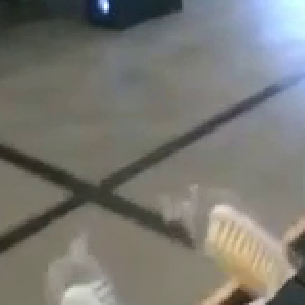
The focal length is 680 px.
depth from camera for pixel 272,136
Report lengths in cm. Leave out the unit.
238.1
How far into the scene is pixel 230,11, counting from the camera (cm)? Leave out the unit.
367.5
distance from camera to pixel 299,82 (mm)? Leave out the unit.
2770
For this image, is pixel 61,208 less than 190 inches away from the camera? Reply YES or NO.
YES
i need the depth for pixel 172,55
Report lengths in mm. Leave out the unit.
3212
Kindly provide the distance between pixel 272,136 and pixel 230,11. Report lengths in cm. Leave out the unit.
147.6
